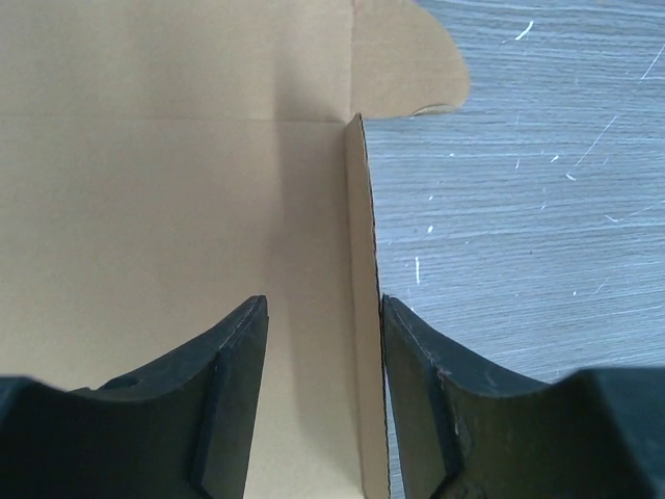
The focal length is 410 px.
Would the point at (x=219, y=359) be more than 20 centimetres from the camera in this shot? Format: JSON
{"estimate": false}
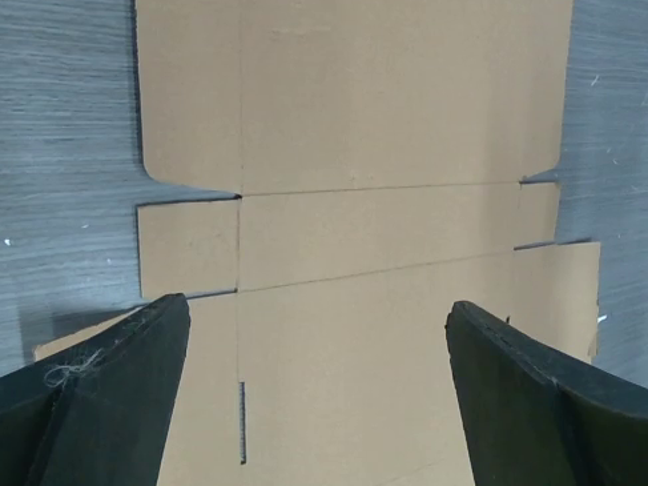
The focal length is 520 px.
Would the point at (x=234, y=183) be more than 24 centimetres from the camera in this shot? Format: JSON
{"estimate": true}
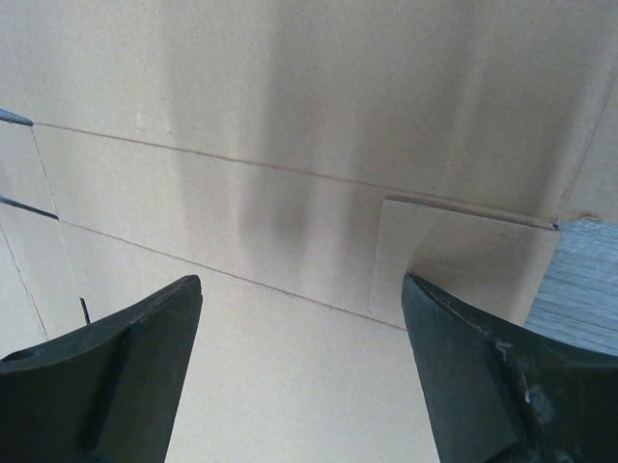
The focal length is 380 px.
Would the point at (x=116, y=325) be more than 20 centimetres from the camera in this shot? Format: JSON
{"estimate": false}
